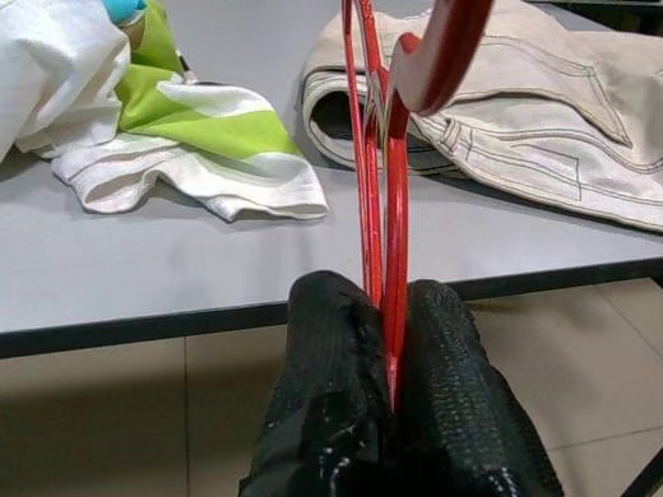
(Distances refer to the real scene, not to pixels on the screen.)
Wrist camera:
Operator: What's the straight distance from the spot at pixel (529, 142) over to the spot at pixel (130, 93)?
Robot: About 0.285 m, straight-line.
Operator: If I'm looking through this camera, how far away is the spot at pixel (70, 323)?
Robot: 0.226 m, roughly.
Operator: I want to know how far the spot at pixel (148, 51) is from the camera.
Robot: It's roughly 0.360 m from the lens.
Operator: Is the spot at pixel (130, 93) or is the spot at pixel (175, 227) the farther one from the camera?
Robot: The spot at pixel (130, 93) is farther.
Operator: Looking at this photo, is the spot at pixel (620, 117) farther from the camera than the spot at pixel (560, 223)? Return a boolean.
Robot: True
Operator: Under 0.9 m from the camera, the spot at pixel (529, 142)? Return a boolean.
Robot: True
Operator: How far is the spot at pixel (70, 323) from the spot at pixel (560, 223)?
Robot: It's about 0.290 m.
